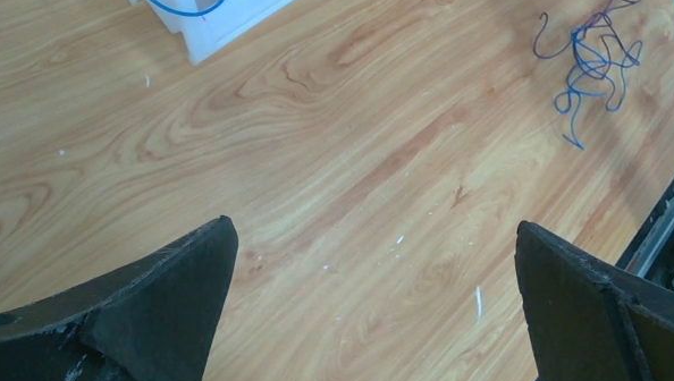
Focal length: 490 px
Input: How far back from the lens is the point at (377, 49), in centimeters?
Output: Approximately 39.7 centimeters
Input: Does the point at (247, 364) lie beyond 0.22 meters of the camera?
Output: Yes
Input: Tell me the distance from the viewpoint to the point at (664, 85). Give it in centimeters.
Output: Approximately 62.1 centimeters
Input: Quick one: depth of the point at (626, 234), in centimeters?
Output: Approximately 56.0 centimeters
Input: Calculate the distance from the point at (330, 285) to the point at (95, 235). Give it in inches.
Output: Approximately 6.3 inches
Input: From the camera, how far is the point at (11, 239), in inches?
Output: Approximately 11.0 inches
